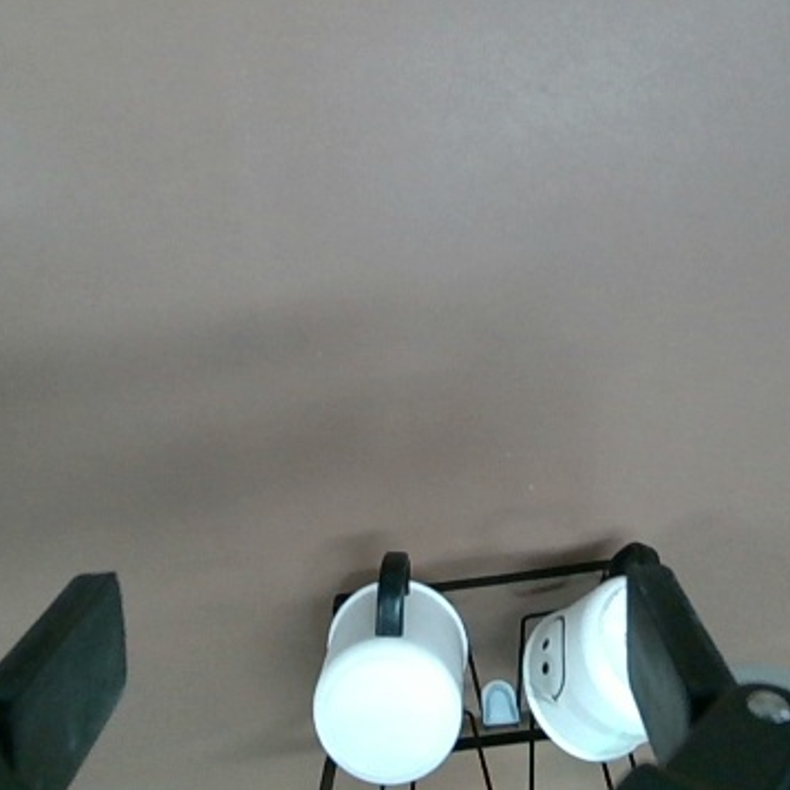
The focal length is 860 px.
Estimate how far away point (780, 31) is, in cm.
58.6
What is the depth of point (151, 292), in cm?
61.3
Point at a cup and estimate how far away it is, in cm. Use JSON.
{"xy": [396, 649], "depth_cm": 49.6}
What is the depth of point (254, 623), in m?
0.641
